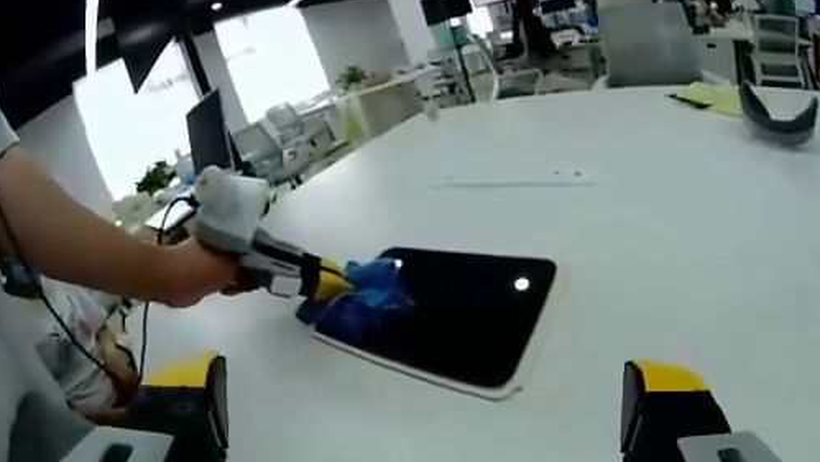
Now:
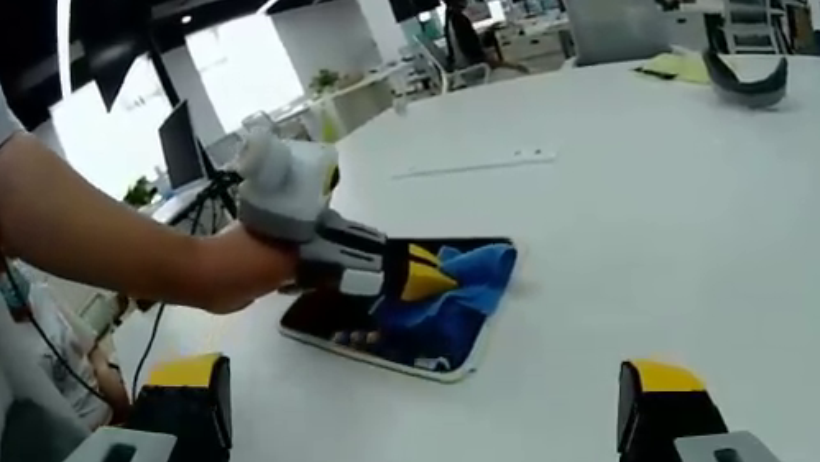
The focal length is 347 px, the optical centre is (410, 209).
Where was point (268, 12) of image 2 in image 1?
[299, 5]
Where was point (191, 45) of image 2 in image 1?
[219, 32]
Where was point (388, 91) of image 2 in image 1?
[414, 93]
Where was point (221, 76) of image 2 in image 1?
[247, 65]
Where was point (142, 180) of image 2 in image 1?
[161, 163]
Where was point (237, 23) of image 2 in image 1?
[267, 14]
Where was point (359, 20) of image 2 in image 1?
[389, 20]
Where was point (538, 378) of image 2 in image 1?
[574, 400]
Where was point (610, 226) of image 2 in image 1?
[645, 255]
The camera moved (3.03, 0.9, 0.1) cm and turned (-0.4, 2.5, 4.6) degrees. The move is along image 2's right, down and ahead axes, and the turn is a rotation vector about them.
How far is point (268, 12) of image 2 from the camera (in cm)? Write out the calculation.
Same point in image 1: (299, 5)
Lens distortion: too large to triangulate
Depth by eye ~ 475.7 cm
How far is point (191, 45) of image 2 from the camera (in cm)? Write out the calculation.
Same point in image 1: (219, 32)
Lens distortion: too large to triangulate
Depth by eye ~ 384.1 cm
